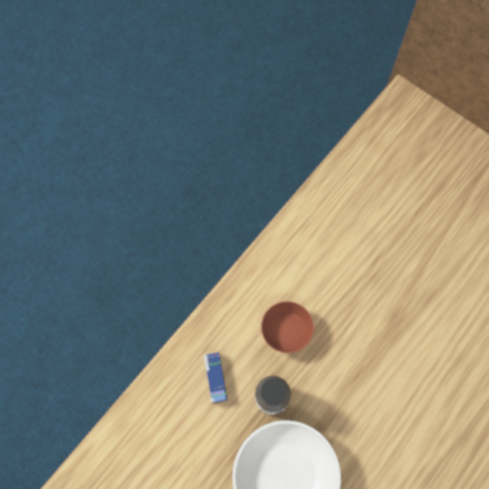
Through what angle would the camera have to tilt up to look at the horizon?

71 deg.

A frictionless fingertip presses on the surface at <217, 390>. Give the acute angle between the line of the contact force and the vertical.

0 deg.

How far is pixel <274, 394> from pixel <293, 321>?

14 centimeters.

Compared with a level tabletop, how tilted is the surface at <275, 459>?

0 deg.

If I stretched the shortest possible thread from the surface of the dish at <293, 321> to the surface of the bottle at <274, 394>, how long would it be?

3 centimeters.

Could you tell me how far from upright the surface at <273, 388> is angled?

90 deg.

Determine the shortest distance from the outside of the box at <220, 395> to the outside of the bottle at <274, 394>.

4 centimeters.

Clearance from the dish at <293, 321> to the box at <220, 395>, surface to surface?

6 centimeters.

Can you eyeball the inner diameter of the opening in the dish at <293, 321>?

7 centimeters.

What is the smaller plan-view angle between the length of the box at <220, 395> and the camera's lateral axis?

79 deg.

